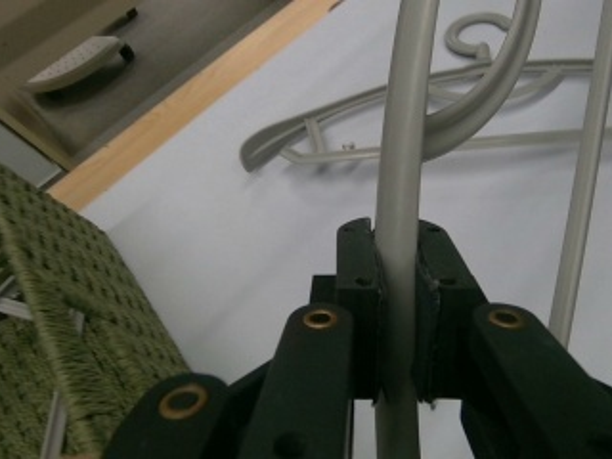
the point at (280, 140) depth from viewpoint (millimeters): 364
farther from camera (the point at (92, 159) vs the point at (182, 62)): point at (182, 62)
more remote of the point at (226, 272) and the point at (174, 83): point at (174, 83)
distance between the point at (92, 159) and the point at (280, 140) (millimeters): 251
